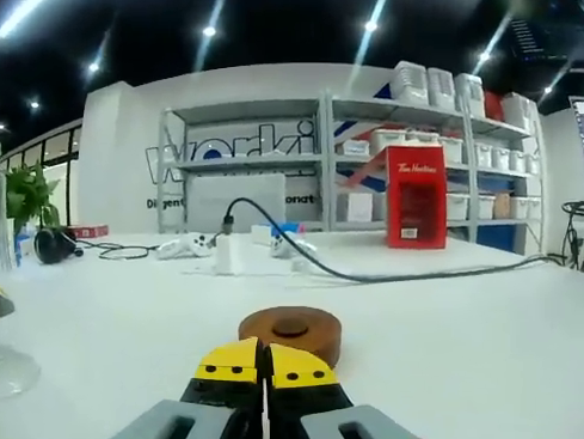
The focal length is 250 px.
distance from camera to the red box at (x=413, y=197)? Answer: About 590 mm.
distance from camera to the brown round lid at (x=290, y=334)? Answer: About 161 mm.
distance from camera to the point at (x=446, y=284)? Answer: About 316 mm.
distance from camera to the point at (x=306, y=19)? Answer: About 1975 mm.
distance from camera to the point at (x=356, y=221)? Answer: About 2009 mm.
